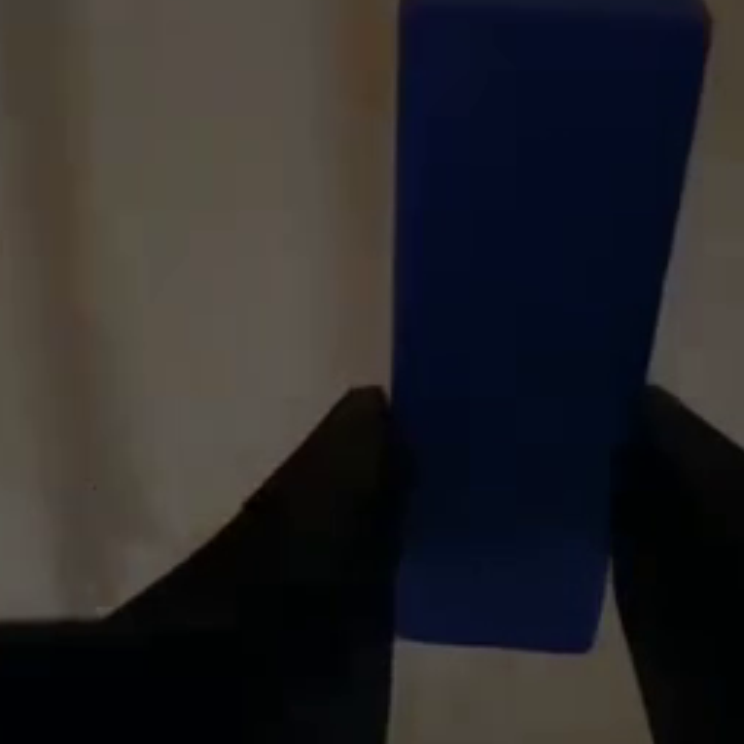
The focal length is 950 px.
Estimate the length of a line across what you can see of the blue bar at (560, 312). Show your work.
Actual span ≈ 2.3 cm
Edge pixels: (396, 303), (655, 318)
Apparent span = sqrt((655 - 396)^2 + (318 - 303)^2) = 259 px
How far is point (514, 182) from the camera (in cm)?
8.1
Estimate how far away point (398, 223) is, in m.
0.084
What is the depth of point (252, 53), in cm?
14.1
